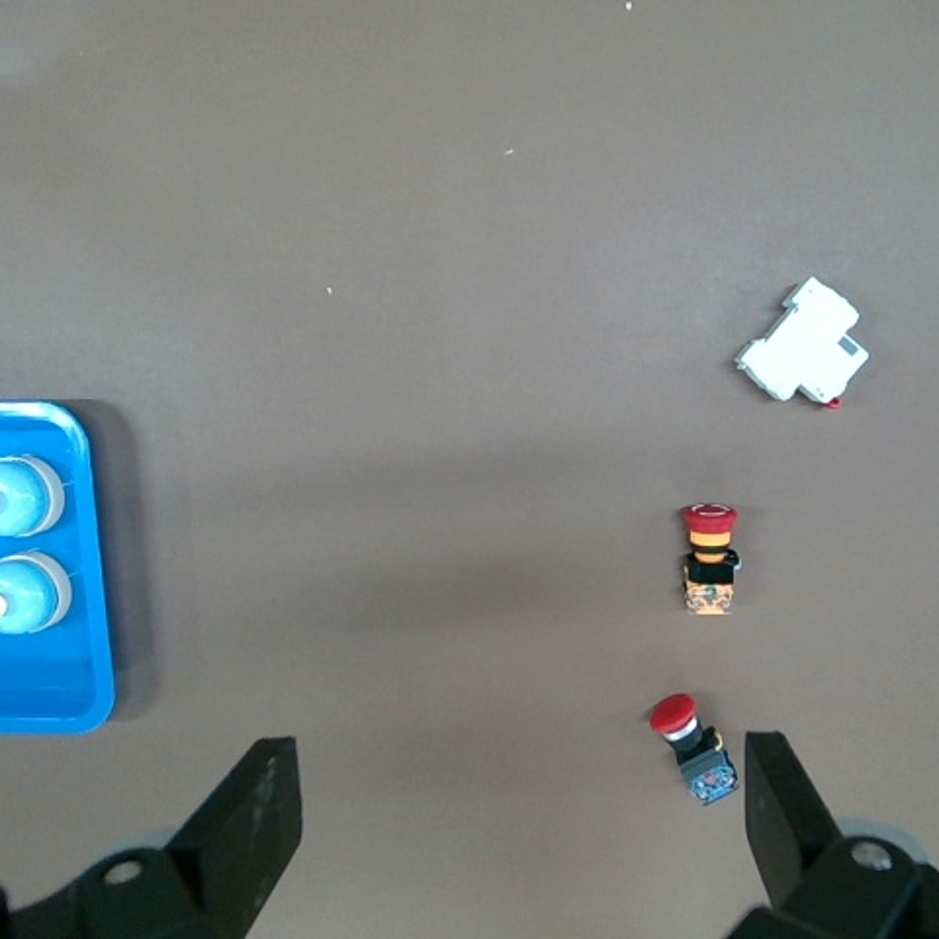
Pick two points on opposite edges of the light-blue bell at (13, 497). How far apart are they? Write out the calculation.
True size ~ 5.9 cm
Edges: (13, 456), (13, 535)
Size in the image = 535 - 456 = 79 px
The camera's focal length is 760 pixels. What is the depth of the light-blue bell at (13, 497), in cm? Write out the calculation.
Distance from the camera = focal length * true size / size in the image = 760 * 5.9 / 79 = 56.8 cm
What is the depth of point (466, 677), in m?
0.60
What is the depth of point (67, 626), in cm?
61.1
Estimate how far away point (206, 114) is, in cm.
55.0
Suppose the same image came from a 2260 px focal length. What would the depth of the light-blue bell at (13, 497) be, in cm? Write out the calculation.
Distance from the camera = focal length * true size / size in the image = 2260 * 5.9 / 79 = 168.8 cm
